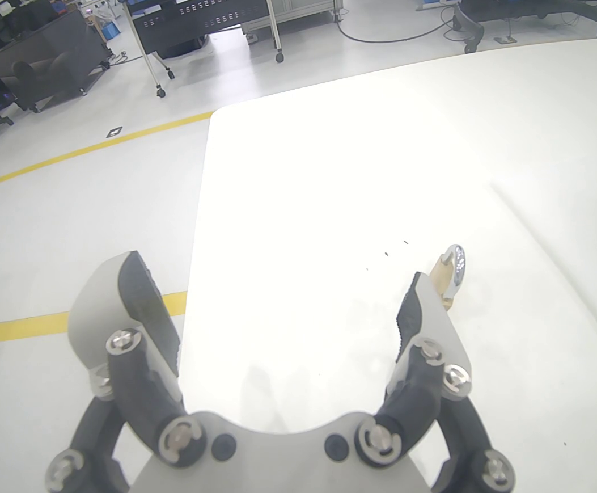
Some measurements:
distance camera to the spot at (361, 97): 425 mm.
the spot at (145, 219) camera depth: 1396 mm.
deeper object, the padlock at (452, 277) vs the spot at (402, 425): The padlock at (452, 277).
